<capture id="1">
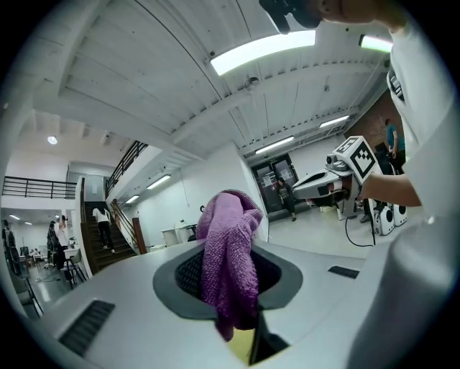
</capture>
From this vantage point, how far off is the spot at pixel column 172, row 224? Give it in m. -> 3.37 m
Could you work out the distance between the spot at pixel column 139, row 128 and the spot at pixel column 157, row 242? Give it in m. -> 4.30 m
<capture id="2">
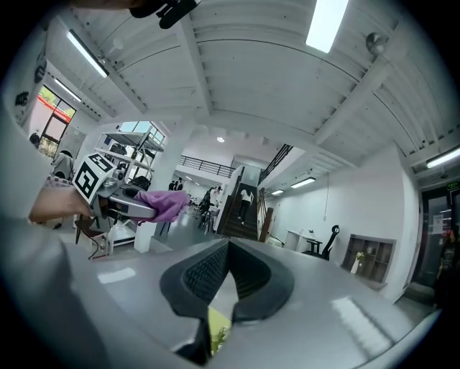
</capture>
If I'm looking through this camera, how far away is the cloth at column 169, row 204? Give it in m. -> 0.20 m
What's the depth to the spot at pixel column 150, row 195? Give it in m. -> 0.20 m
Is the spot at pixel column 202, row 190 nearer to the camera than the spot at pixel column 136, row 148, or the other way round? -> The spot at pixel column 136, row 148
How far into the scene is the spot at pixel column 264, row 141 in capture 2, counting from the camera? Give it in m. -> 6.73 m
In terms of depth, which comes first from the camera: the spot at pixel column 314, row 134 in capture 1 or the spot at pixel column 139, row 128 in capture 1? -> The spot at pixel column 139, row 128 in capture 1
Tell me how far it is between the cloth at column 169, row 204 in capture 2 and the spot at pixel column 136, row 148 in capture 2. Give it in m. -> 1.63 m
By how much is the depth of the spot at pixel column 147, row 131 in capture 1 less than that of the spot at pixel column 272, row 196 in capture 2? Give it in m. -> 3.92 m
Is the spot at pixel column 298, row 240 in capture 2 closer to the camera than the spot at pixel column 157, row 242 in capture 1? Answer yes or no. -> Yes
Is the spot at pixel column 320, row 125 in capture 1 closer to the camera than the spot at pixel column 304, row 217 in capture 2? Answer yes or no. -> Yes
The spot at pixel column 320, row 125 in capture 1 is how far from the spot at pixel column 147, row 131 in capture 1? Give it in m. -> 4.22 m
